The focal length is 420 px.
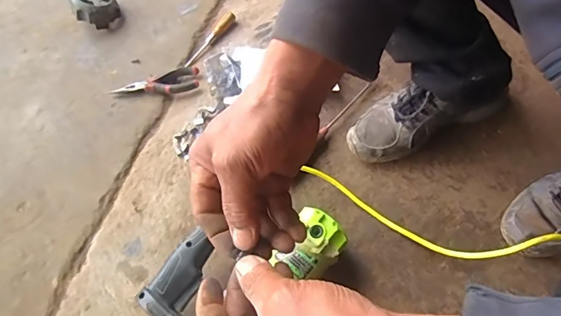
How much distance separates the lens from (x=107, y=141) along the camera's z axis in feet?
2.502

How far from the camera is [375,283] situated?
59.0 cm

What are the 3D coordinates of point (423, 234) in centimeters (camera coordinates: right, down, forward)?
(22.0, 11.8, 61.2)

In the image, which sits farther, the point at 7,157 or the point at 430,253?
the point at 7,157

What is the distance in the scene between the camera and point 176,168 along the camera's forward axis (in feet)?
2.403

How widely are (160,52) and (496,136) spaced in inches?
25.61

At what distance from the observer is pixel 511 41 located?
0.769 metres

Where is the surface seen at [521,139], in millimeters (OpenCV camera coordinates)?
(420, -33, 673)

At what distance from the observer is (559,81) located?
274 mm

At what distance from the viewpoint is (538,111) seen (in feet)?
2.255

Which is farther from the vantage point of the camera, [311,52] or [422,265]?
[422,265]

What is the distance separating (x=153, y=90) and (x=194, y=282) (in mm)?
390

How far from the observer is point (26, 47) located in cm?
91.0

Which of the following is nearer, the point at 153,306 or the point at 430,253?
the point at 153,306

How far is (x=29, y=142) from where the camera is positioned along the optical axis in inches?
31.06

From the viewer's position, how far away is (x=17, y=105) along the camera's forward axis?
83.7cm

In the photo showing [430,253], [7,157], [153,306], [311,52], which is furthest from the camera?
[7,157]

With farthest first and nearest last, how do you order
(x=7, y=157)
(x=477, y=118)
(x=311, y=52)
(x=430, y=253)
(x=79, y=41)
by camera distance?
(x=79, y=41) → (x=7, y=157) → (x=477, y=118) → (x=430, y=253) → (x=311, y=52)

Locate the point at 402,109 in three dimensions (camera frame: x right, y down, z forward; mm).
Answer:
(194, -76, 634)

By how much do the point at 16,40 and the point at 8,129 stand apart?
0.213m

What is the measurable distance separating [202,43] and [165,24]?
94 millimetres

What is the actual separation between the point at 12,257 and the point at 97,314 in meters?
0.169

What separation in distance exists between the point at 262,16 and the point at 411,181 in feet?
1.557
